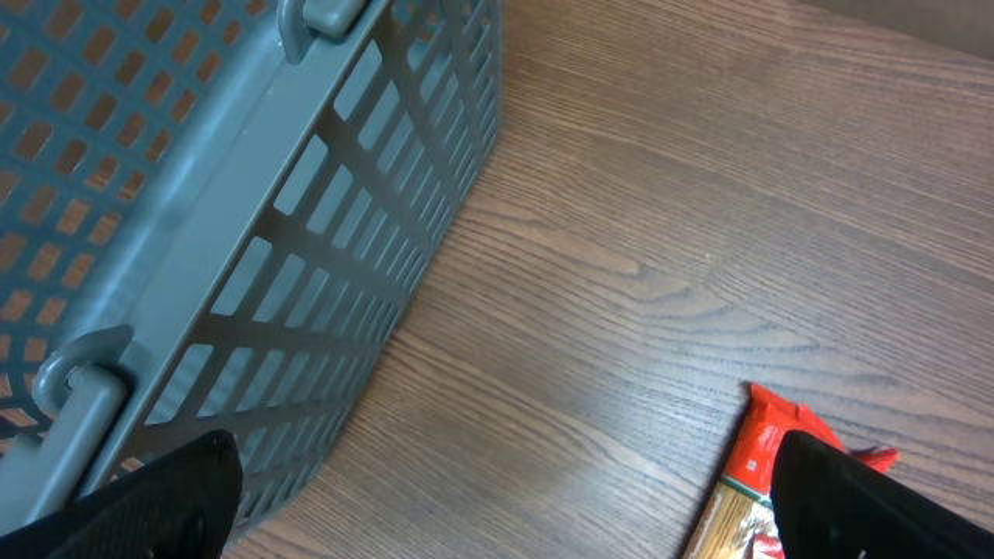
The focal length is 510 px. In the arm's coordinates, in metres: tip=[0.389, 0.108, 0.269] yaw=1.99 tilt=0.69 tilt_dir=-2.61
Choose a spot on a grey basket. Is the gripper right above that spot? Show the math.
Grey basket: pixel (236, 184)
Spot straight below the gripper: (534, 415)
Error right in the image ≈ -0.060 m
Error up in the image ≈ 0.059 m
Image right, in the arm's axes = (cos(yaw), sin(yaw)) = (cos(1.99), sin(1.99)) = (-0.407, 0.913)
Image up, in the arm's axes = (-sin(yaw), cos(yaw)) = (-0.913, -0.407)
Move = error right × image right + error up × image up = -0.060 × (-0.407, 0.913) + 0.059 × (-0.913, -0.407) = (-0.029, -0.079) m
Target = tip + move = (0.389, 0.108) + (-0.029, -0.079) = (0.360, 0.029) m
Length of the move = √((-0.029)² + (-0.079)²) = 0.084 m
Lined up (within 0.02 m)? 0.084 ≥ 0.02, so no
